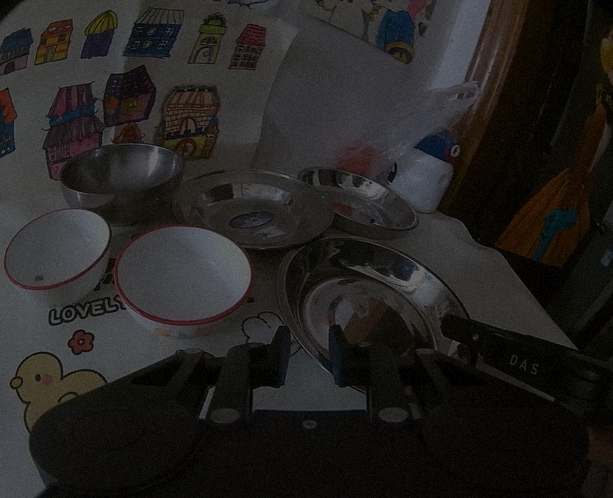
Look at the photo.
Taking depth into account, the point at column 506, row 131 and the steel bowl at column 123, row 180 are 67.0 cm apart.
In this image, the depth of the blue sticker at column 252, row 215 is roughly 29.3 cm.
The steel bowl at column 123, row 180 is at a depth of 23.5 cm.
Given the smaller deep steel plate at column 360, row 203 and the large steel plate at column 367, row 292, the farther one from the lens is the smaller deep steel plate.
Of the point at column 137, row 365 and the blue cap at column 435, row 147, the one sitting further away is the blue cap at column 435, row 147.
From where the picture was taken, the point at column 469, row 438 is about 4.6 cm away.
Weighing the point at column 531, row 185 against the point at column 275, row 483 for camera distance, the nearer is the point at column 275, row 483.
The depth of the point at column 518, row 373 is 11.8 cm.
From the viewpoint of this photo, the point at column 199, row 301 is 16.8 cm away.
